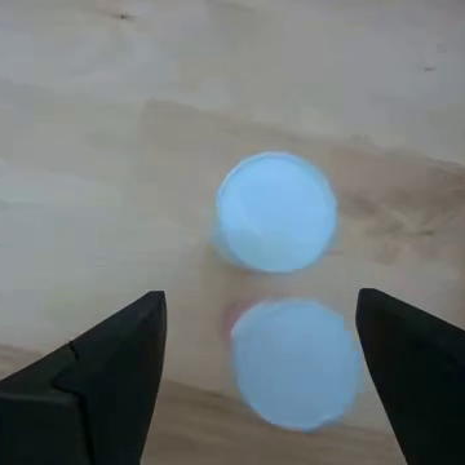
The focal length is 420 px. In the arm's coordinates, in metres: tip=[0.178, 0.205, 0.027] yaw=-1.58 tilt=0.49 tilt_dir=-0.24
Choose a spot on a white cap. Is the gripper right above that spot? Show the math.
White cap: pixel (299, 361)
Spot straight below the gripper: (262, 309)
Gap right in the picture ~ 0.003 m
Gap up in the picture ~ -0.010 m
Picture right, in the arm's axes = (cos(yaw), sin(yaw)) = (cos(-1.58), sin(-1.58)) = (-0.009, -1.000)
Picture up, in the arm's axes = (-sin(yaw), cos(yaw)) = (1.000, -0.009)
Move = gap right * picture right + gap up * picture up = 0.003 * (-0.009, -1.000) + (-0.010) * (1.000, -0.009) = (-0.010, -0.003) m
Goal = tip + move = (0.178, 0.205) + (-0.010, -0.003) = (0.168, 0.202) m
Length of the move = sqrt((-0.010)**2 + (-0.003)**2) = 0.010 m
Lined up (within 0.02 m)? 0.010 < 0.02, so yes
